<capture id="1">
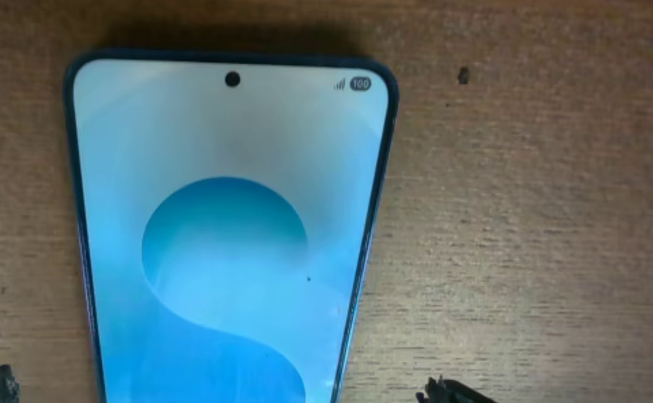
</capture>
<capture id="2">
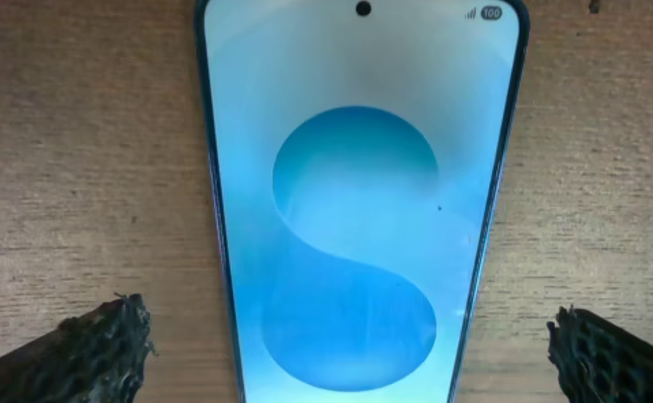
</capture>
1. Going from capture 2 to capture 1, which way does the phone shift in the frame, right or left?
left
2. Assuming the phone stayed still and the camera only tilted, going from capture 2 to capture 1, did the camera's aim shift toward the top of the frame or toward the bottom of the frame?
toward the top of the frame
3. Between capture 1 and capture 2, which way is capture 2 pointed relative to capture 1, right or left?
left
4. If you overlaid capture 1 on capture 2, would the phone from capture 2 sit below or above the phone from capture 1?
above
